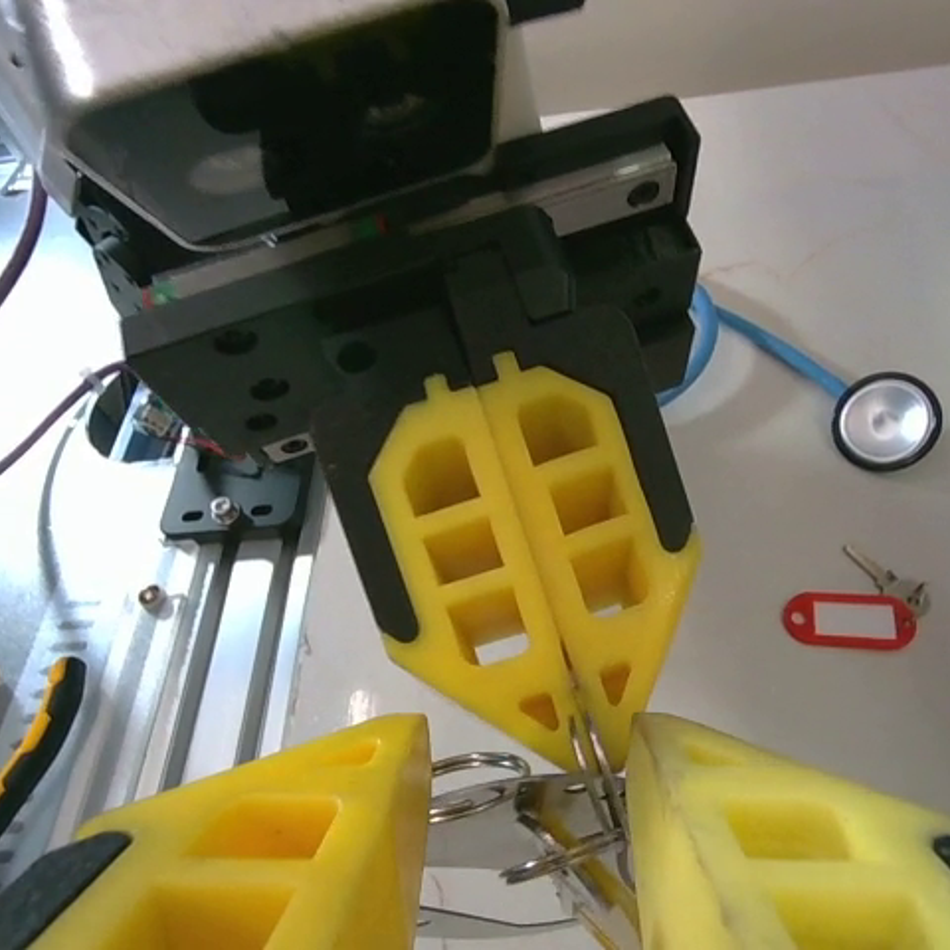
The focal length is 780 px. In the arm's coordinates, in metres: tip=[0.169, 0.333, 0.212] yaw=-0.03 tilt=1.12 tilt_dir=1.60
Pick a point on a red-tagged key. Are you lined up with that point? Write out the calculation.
Red-tagged key: pixel (854, 618)
Where the gripper would land, going straight down: below the picture
Error right in the picture: about 0.108 m
Error up in the picture: about 0.112 m
Picture right, in the arm's axes = (cos(yaw), sin(yaw)) = (cos(-0.03), sin(-0.03)) = (1.000, -0.030)
Picture up, in the arm's axes = (-sin(yaw), cos(yaw)) = (0.030, 1.000)
Move = error right * picture right + error up * picture up = 0.108 * (1.000, -0.030) + 0.112 * (0.030, 1.000) = (0.111, 0.109) m
Target = tip + move = (0.169, 0.333) + (0.111, 0.109) = (0.280, 0.442) m
Distance to move = sqrt(0.111^2 + 0.109^2) = 0.156 m
Lined up (within 0.02 m)? 0.156 >= 0.02, so no
